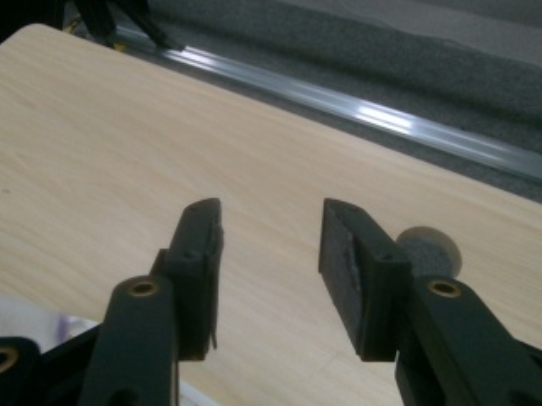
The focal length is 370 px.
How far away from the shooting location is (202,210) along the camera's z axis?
0.296 ft

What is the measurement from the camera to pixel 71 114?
0.38m

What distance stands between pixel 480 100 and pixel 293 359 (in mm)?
1166

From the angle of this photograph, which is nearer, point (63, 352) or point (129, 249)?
point (63, 352)

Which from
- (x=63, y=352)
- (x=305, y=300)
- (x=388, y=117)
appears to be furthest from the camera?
(x=388, y=117)

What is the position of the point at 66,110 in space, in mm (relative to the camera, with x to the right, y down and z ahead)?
(-220, -100, 377)

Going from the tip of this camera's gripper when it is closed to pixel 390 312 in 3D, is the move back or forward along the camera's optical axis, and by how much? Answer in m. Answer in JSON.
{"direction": "back", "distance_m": 0.037}

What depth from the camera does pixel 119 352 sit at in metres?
0.05

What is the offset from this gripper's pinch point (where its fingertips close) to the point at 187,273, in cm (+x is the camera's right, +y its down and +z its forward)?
(-1.4, 0.7, -4.4)

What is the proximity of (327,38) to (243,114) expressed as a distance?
1093 mm

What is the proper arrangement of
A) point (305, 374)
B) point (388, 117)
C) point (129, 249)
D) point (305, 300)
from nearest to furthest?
point (305, 374) < point (305, 300) < point (129, 249) < point (388, 117)

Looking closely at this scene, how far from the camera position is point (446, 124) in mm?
1127

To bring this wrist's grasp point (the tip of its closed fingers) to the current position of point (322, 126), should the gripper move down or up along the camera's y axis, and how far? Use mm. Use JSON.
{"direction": "up", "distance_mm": 80}

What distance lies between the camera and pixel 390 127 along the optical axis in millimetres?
1108

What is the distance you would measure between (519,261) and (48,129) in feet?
1.44

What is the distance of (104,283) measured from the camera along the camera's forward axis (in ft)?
0.93

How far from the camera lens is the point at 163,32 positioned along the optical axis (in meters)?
1.31

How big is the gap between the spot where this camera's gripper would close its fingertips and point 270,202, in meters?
0.20

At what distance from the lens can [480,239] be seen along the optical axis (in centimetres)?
29.7

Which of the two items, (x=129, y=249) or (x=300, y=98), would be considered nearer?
(x=129, y=249)

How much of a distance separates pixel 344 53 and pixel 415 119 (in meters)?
0.35

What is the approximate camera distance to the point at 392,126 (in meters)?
1.11

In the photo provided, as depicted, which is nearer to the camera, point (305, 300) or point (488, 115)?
point (305, 300)

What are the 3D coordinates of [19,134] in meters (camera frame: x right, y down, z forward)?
(-0.265, -0.073, 0.363)

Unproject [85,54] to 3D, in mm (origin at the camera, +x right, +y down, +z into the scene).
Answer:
(-222, -178, 421)

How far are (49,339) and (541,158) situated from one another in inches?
47.35

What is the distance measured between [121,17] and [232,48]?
49.4 centimetres
